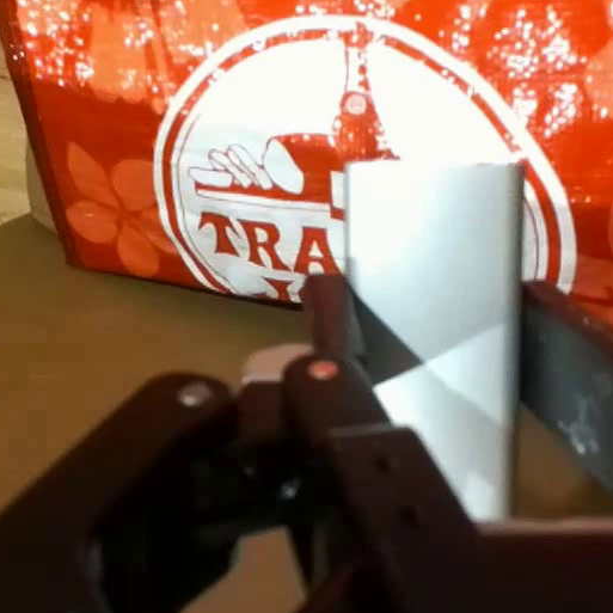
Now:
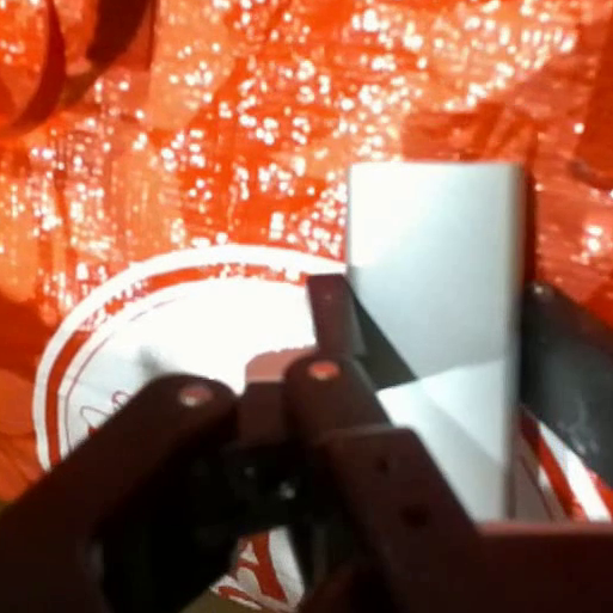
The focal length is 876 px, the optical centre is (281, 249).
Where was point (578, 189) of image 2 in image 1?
out of view
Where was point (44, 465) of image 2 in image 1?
[165, 228]
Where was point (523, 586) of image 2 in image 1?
on the gripper
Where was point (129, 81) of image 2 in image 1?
out of view
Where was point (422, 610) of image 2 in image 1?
on the gripper
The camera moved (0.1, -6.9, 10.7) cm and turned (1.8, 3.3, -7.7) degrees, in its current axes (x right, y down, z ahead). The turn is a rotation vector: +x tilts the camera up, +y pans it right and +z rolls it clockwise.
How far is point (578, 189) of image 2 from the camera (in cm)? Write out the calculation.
Match in image 1: out of view, so can't triangulate
Depth by eye ≈ 15.8 cm
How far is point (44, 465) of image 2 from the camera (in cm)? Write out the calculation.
Match in image 1: (165, 228)
Lens distortion: small
Without the rotation = (165, 228) rotated by (-1.8, -3.3, 7.7) degrees = (115, 236)
Shift in y = 236 − 465 = -229 px
Pixels from centre = 236 − 249 = -13 px
Depth = (focal length × move down − pixels from centre × move ahead) ÷ shift = (876 × (-6.9) − (-13) × 10.7) ÷ (-229) = (-6044.4 − (-139.1)) ÷ (-229) = -5905.3 ÷ (-229) = 25.8 cm
